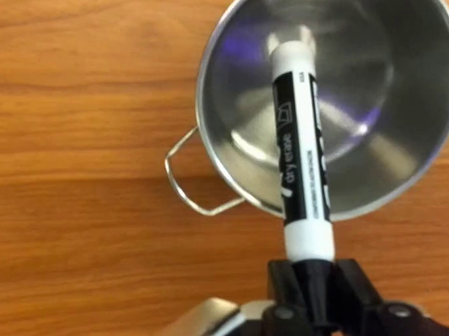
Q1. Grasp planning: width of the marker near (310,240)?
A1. 1.6 cm.

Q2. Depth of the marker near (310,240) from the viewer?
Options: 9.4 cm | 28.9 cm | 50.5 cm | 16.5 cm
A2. 16.5 cm

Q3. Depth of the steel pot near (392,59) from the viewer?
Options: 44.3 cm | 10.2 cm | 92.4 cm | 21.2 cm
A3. 21.2 cm

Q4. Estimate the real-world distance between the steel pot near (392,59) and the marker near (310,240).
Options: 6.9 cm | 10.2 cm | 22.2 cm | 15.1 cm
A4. 10.2 cm

